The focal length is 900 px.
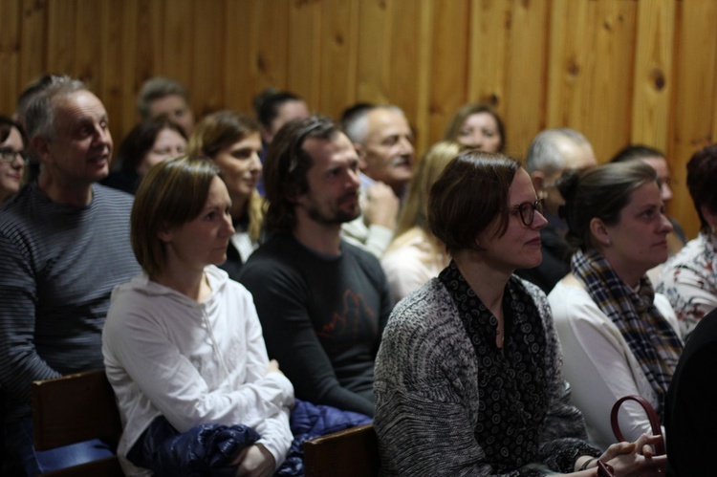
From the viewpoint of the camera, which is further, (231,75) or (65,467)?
(231,75)

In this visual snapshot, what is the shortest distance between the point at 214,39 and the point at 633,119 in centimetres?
239

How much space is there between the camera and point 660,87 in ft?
12.0

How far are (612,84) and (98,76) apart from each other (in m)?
2.97

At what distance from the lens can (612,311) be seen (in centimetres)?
237

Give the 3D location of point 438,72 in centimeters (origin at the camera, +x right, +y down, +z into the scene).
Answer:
(38, -79, 423)

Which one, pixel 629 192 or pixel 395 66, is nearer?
pixel 629 192

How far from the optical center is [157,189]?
2.25 meters

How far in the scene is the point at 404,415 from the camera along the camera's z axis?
1778 mm

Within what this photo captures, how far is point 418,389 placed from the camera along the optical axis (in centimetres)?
177

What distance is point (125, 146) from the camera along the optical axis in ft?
12.4

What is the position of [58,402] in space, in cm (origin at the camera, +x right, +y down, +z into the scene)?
(-68, 37, 203)

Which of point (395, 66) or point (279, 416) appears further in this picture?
point (395, 66)

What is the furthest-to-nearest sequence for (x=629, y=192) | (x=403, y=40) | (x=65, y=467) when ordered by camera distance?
(x=403, y=40) > (x=629, y=192) > (x=65, y=467)

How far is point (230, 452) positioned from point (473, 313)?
62 centimetres

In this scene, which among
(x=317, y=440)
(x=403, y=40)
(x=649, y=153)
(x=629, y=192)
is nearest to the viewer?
(x=317, y=440)

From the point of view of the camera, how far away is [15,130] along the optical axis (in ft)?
10.0

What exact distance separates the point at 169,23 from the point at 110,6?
0.38m

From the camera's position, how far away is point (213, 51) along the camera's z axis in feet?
16.4

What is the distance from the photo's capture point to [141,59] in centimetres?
512

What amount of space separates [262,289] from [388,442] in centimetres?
84

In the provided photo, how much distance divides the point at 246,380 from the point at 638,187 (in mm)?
1182

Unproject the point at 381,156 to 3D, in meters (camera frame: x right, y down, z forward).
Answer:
(0.10, -0.37, 3.98)
